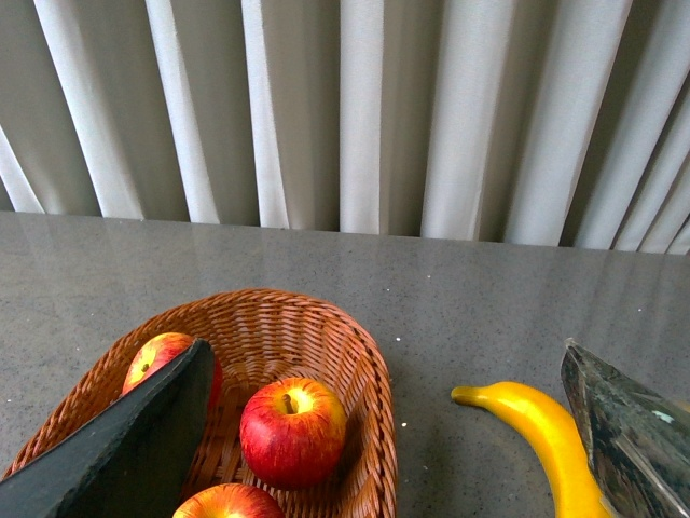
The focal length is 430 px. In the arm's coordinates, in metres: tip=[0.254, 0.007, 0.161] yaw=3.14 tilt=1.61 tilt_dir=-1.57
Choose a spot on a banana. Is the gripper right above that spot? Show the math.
Banana: pixel (544, 444)
Where the gripper would land: below the picture
Gap right in the picture ≈ 0.156 m
Gap up in the picture ≈ 0.148 m
Picture right, in the arm's axes = (cos(yaw), sin(yaw)) = (cos(3.14), sin(3.14)) = (-1.000, 0.002)
Picture up, in the arm's axes = (-sin(yaw), cos(yaw)) = (-0.002, -1.000)
Move = gap right · picture right + gap up · picture up = 0.156 · (-1.000, 0.002) + 0.148 · (-0.002, -1.000) = (-0.156, -0.148) m
Target = tip + move = (0.254, 0.007) + (-0.156, -0.148) = (0.098, -0.141) m
Distance to move = √((-0.156)² + (-0.148)²) = 0.215 m
Lined up (within 0.02 m)? 0.215 ≥ 0.02, so no
